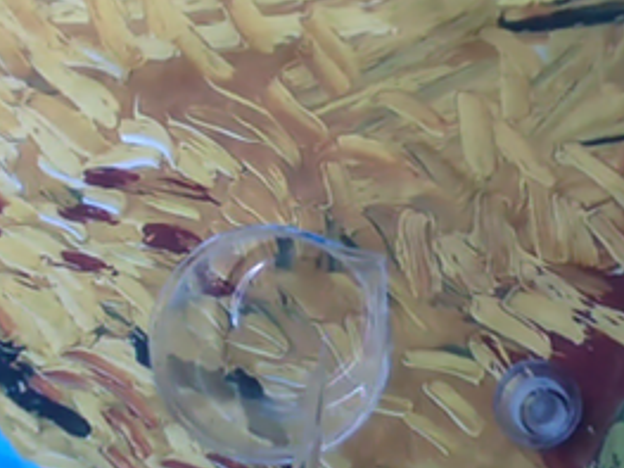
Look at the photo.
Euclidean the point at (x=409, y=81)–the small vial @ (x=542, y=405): 15 cm
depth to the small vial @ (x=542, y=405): 47 cm
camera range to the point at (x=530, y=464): 48 cm
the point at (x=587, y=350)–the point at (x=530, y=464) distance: 6 cm
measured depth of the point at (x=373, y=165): 48 cm
